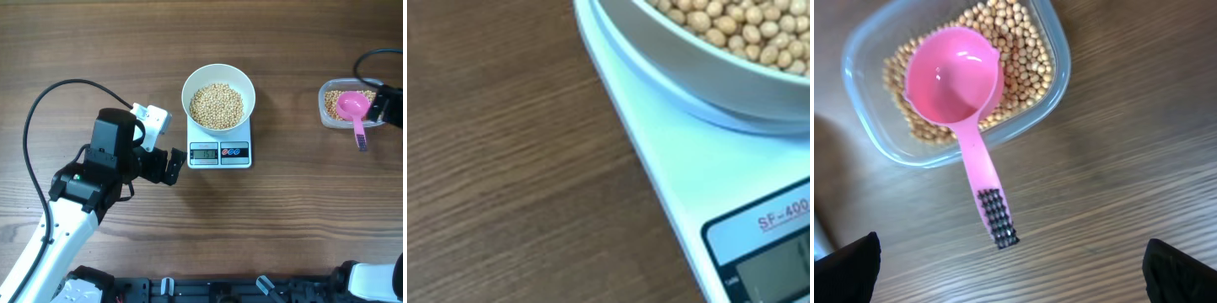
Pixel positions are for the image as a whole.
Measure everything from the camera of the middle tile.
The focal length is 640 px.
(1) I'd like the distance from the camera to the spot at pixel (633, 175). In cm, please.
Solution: 26.7 cm
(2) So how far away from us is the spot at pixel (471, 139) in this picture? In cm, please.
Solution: 27.1 cm
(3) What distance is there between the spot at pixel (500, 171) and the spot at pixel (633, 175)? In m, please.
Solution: 0.052 m
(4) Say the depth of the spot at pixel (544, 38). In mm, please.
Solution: 287 mm
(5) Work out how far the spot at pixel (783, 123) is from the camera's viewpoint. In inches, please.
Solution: 8.9 in
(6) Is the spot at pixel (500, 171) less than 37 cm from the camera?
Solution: yes
